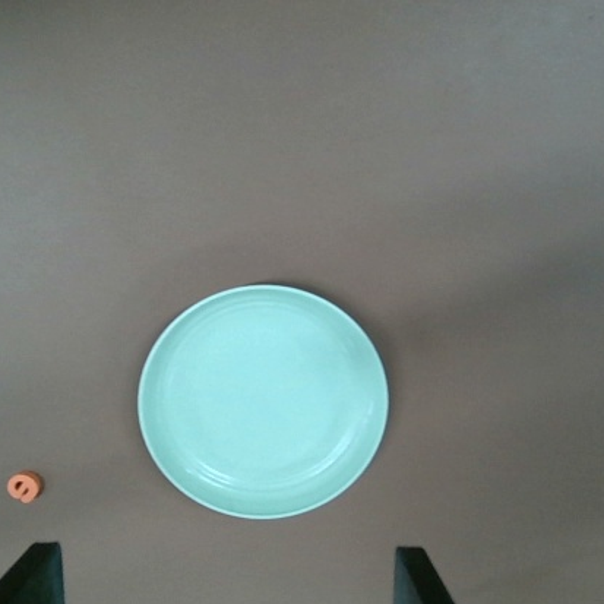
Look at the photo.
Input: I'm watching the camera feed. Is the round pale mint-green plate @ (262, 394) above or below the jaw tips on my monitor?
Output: above
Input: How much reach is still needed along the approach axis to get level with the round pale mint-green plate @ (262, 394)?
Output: 12.1 inches
